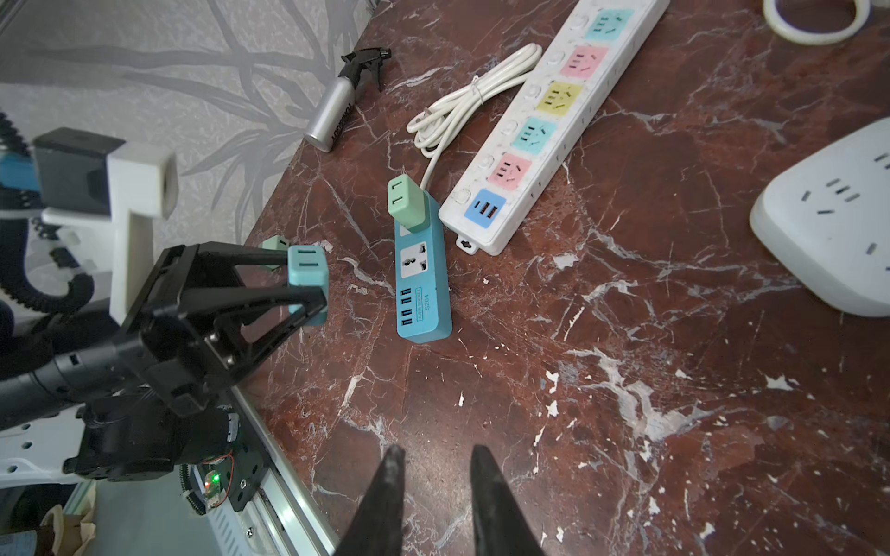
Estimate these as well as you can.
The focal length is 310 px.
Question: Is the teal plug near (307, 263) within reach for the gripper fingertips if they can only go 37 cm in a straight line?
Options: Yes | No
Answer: Yes

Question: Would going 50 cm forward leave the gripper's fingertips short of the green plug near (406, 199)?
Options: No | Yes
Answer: No

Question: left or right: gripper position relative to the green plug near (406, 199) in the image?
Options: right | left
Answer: right

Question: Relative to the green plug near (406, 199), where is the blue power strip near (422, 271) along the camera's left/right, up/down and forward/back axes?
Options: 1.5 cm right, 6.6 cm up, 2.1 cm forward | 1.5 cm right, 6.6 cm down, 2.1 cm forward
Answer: 1.5 cm right, 6.6 cm down, 2.1 cm forward

